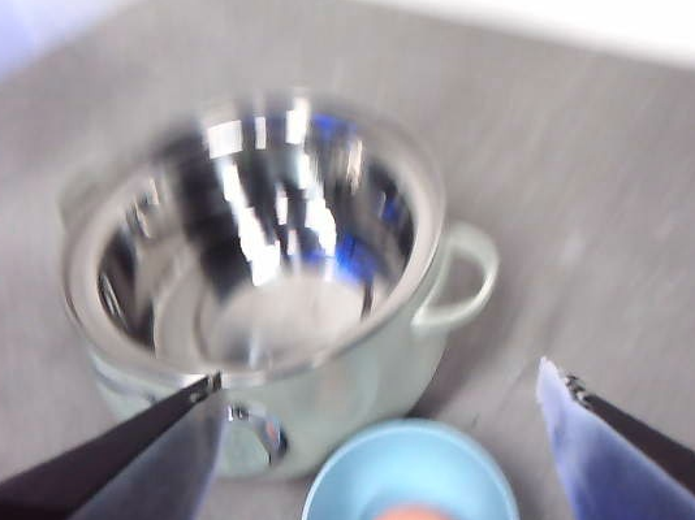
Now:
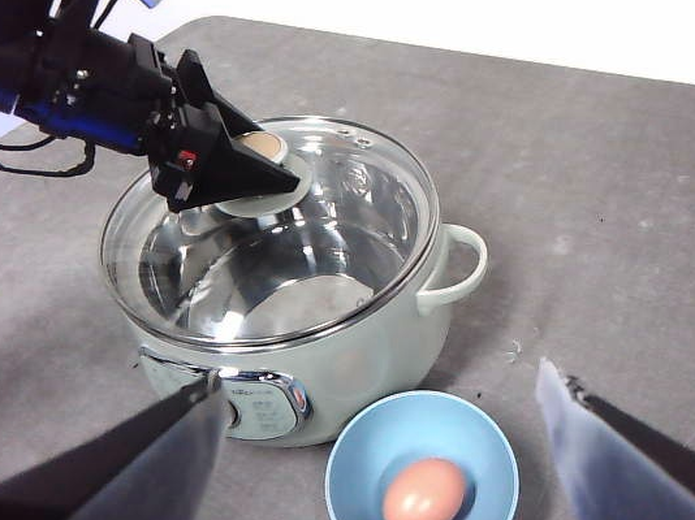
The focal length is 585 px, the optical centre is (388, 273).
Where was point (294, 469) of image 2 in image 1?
[267, 506]
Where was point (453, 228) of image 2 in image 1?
[457, 234]
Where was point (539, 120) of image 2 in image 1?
[551, 102]
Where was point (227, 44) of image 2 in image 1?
[213, 5]
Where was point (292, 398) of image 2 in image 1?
[263, 435]
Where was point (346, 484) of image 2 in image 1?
out of view
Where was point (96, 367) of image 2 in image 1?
[54, 372]
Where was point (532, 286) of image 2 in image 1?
[539, 295]
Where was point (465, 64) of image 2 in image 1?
[471, 36]
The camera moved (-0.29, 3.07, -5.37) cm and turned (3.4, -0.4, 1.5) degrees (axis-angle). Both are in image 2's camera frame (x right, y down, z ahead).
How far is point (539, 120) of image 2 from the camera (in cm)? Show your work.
In image 1: (551, 102)
Lens distortion: small
With the camera's turn undone = (551, 102) rotated by (-3.4, 0.4, -1.5) degrees = (549, 135)
Disparity in y = 135 − 120 = 15 px
Pixels from centre = 135 − 273 = -138 px
Depth = (focal length × move down − pixels from centre × move ahead) ÷ disparity = (585 × 3.07 − (-138) × (-5.37)) ÷ 15 = (1795.95 − 741.06) ÷ 15 = 1054.89 ÷ 15 = 70.3 cm
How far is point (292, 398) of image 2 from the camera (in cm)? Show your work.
In image 1: (263, 435)
Lens distortion: small
With the camera's turn undone = (263, 435) rotated by (-3.4, 0.4, -1.5) degrees = (270, 476)
Disparity in y = 476 − 398 = 78 px
Pixels from centre = 476 − 273 = 203 px
Depth = (focal length × move down − pixels from centre × move ahead) ÷ disparity = (585 × 3.07 − 203 × (-5.37)) ÷ 78 = (1795.95 − (-1090.11)) ÷ 78 = 2886.06 ÷ 78 = 37.0 cm
